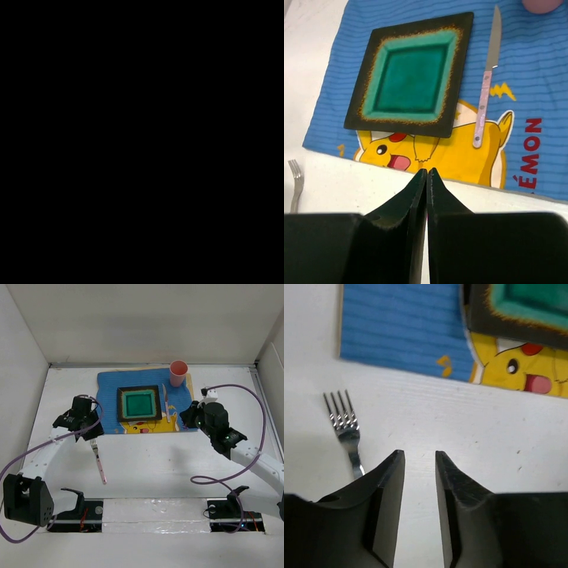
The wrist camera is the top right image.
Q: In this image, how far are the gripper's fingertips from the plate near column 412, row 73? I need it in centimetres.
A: 28.2 cm
